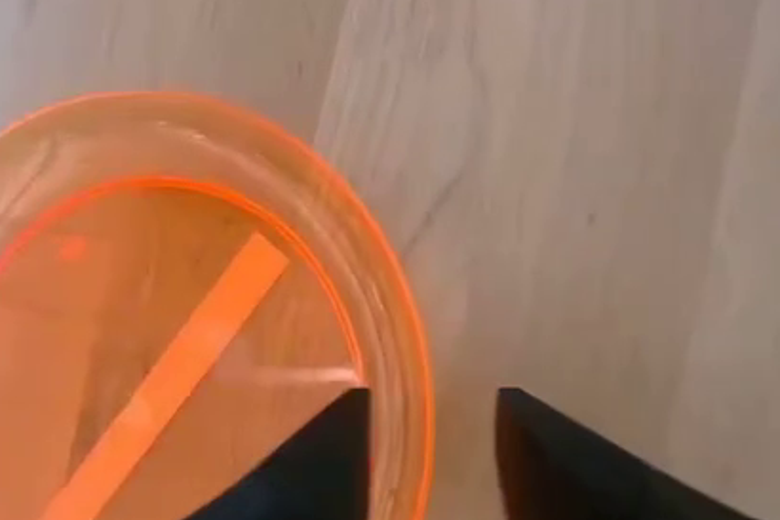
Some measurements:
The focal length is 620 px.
(1) How much do the fingers need to go left or right to get in line with the small translucent orange plate located at (128, 368)?
Solution: 0.077 meters left
(2) how far forward must the claw go to be level with the small translucent orange plate located at (128, 368)
Solution: 0.053 meters
